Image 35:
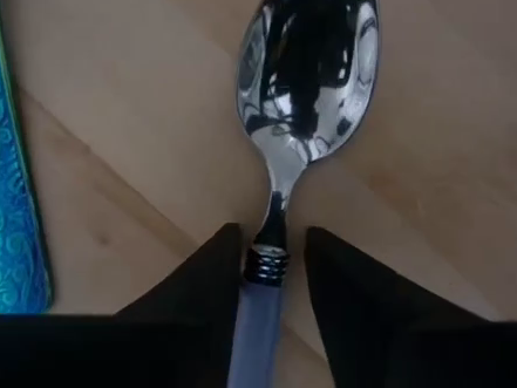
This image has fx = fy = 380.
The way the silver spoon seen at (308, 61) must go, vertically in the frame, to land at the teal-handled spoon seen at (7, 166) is down.
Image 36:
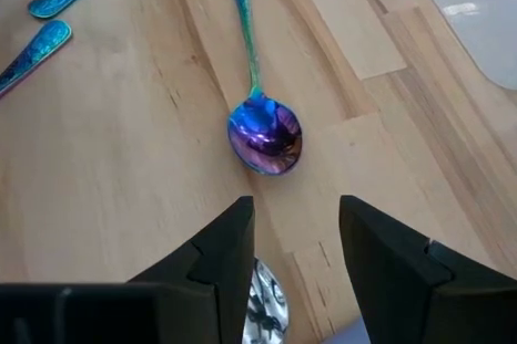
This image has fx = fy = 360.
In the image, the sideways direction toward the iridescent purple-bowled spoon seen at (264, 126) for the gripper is left.
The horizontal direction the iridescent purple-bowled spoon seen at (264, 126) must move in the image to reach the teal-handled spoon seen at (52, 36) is left.
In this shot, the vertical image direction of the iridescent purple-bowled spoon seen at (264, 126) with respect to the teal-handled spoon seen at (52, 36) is down.
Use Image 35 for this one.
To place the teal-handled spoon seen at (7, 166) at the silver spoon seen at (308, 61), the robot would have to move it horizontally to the right in the image.
